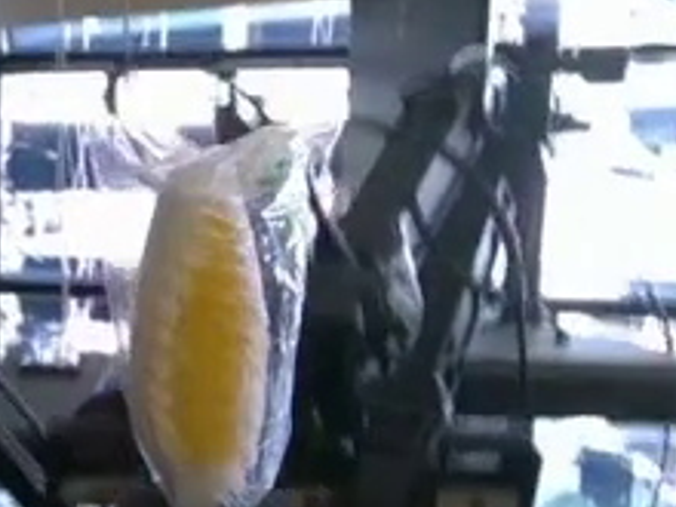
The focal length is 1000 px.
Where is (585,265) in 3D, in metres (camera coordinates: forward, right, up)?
(3.563, 0.790, -0.052)

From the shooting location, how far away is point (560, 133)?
709mm

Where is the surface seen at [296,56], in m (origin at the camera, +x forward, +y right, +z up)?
(3.387, -0.152, 0.642)

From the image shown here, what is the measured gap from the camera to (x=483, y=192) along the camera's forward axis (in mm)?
654

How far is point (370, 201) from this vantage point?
1.840 ft

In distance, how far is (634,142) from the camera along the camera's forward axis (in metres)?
3.59

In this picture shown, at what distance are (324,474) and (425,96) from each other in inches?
12.04

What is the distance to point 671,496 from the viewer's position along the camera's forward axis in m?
3.27

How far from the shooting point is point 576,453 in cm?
332.2

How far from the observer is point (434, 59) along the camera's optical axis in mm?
1178

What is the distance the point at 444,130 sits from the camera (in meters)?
0.61

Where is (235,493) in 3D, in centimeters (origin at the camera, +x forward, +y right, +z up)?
(9.3, -1.0, -2.3)

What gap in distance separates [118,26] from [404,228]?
3016 mm

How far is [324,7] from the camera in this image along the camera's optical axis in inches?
133.42
